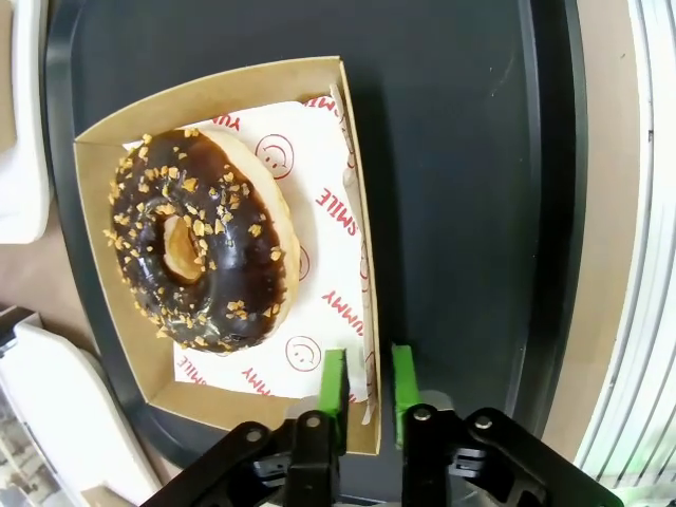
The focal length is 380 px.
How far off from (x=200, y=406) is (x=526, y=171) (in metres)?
0.177

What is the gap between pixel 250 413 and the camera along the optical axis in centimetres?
16.4

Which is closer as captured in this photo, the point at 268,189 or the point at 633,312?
the point at 268,189

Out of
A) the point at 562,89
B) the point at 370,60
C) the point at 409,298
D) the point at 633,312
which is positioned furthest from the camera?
the point at 633,312

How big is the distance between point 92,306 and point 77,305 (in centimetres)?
4.1

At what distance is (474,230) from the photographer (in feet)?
0.442

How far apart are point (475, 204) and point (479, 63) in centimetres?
5.1

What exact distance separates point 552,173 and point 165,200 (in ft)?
0.439

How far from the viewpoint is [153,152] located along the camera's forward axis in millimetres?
120

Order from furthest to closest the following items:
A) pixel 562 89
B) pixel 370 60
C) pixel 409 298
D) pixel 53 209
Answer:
pixel 53 209 > pixel 409 298 > pixel 370 60 > pixel 562 89

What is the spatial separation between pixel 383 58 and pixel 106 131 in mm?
116

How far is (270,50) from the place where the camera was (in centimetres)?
13.5

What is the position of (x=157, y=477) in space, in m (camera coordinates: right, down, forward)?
(-0.163, 0.198, 0.280)

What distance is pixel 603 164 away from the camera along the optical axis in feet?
0.356

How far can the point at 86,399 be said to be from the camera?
271 mm

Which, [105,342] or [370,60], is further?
[105,342]

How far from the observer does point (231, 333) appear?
0.130 meters

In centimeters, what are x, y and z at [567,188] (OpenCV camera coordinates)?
(7.8, -2.4, 11.2)

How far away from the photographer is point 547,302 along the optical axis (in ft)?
0.422

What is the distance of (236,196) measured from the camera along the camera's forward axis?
0.114 meters

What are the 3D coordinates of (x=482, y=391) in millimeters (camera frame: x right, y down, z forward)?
(64, 58, 154)

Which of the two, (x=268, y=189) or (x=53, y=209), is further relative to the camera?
(x=53, y=209)

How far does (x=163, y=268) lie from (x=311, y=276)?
59 millimetres
